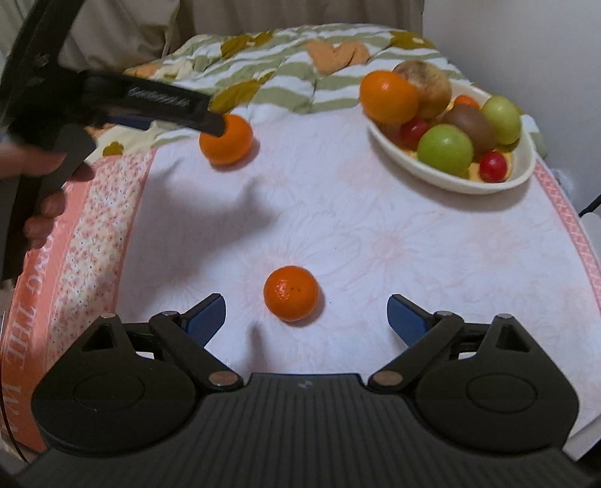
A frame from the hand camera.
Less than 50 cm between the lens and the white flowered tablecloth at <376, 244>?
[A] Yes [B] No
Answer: A
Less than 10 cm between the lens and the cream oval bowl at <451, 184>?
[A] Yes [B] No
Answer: B
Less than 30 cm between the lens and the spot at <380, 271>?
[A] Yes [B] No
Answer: A
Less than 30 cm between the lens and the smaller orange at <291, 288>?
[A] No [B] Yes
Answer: B
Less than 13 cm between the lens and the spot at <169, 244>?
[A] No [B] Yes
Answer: A
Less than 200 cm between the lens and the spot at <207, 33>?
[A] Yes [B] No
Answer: A
